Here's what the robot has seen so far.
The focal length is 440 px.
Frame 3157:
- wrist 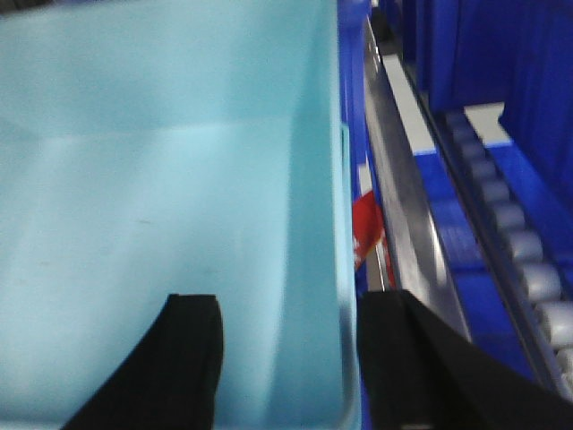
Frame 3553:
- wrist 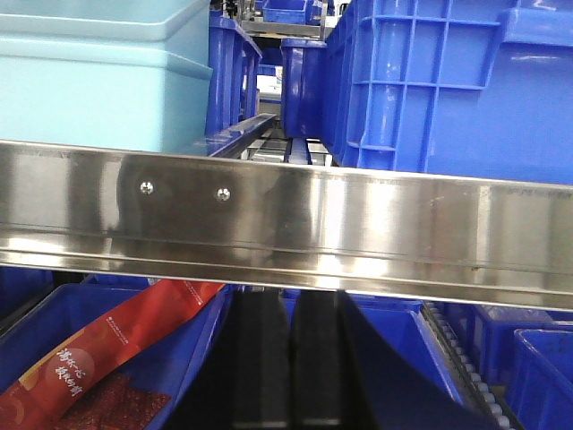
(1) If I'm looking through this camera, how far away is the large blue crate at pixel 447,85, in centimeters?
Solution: roughly 34.4 centimeters
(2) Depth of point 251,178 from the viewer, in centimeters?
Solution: roughly 32.1 centimeters
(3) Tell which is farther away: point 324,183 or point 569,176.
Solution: point 569,176
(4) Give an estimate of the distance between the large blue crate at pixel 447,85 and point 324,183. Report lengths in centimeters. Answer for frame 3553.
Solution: roughly 12.6 centimeters
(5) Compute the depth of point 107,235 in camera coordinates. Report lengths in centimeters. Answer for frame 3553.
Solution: roughly 33.4 centimeters
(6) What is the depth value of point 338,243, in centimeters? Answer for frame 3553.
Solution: roughly 32.9 centimeters
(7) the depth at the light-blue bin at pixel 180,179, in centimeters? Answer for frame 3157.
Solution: roughly 30.2 centimeters
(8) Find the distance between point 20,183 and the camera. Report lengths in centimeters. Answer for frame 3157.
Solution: roughly 32.2 centimeters
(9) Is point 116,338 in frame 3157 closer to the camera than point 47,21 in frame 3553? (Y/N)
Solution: Y
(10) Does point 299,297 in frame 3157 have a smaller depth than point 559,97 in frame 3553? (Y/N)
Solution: Y
